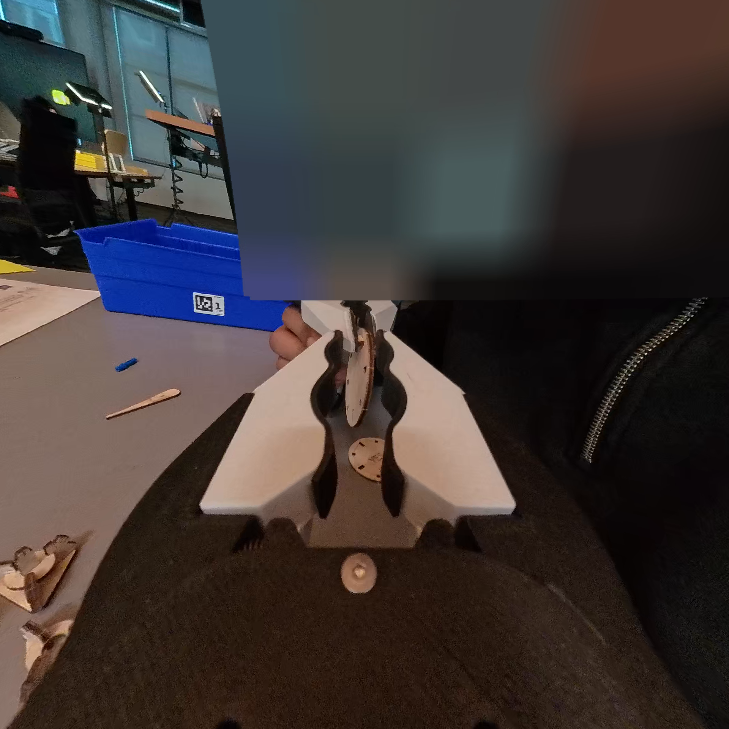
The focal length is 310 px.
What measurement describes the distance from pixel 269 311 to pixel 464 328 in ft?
0.95

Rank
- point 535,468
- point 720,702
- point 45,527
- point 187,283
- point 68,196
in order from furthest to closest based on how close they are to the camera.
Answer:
point 68,196
point 187,283
point 45,527
point 720,702
point 535,468

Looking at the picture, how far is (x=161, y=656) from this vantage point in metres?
0.04

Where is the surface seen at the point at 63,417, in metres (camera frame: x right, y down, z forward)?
(-0.244, 0.043, 0.248)

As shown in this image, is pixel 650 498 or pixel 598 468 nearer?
pixel 650 498

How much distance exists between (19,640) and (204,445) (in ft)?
0.53

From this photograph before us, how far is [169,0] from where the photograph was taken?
4.14 metres

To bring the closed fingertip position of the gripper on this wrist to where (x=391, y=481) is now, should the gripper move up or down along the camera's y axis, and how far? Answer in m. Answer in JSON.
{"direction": "down", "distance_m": 0.044}

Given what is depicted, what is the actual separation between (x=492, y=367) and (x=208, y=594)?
0.25 m

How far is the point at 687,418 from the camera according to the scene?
0.474ft

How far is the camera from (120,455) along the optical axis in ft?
0.75

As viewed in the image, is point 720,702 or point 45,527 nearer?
point 720,702

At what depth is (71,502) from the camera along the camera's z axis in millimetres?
191

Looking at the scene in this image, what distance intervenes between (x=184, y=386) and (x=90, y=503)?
0.14 meters

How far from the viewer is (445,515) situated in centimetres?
6.4

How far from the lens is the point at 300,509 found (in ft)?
0.23

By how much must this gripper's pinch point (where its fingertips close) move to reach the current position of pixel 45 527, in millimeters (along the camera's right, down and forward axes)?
(-184, 108, 24)

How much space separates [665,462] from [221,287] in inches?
18.35

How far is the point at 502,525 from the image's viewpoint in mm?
61

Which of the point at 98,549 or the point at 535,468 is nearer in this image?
the point at 535,468

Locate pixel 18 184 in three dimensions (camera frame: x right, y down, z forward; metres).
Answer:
(-1.715, -0.892, 1.514)

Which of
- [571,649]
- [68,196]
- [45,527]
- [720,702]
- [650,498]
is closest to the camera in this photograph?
[571,649]

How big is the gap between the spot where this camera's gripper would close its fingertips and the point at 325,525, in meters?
0.14

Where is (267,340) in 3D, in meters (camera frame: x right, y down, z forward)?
(-0.141, -0.035, 0.444)

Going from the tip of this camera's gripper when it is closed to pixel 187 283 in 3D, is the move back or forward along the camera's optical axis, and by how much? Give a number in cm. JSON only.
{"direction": "forward", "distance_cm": 25.9}

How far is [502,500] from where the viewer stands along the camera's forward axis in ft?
0.21

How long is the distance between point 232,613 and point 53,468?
25.4 cm
